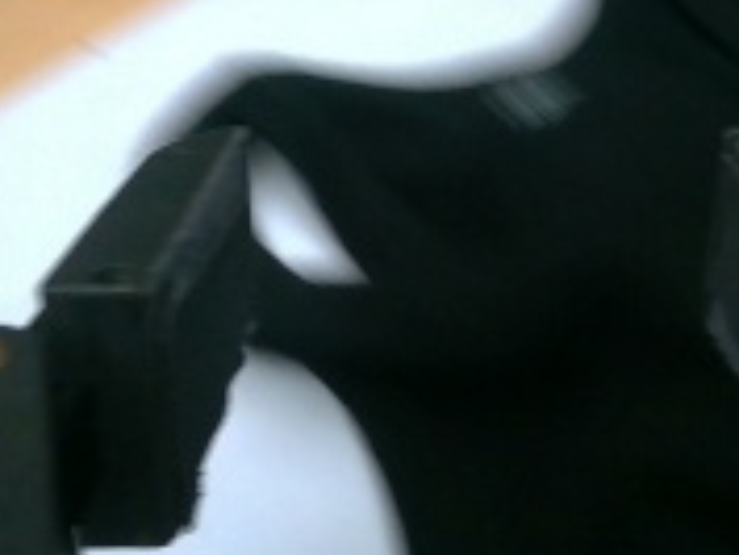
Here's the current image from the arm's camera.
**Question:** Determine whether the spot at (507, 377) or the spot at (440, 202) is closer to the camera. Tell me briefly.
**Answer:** The spot at (507, 377).

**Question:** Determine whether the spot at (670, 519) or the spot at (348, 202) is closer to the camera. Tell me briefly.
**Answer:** The spot at (670, 519).

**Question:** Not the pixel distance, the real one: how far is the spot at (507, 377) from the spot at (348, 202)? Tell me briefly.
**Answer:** About 71 mm, straight-line.

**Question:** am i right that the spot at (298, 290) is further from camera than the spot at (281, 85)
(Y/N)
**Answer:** N

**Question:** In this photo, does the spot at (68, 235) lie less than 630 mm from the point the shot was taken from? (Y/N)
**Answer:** Y

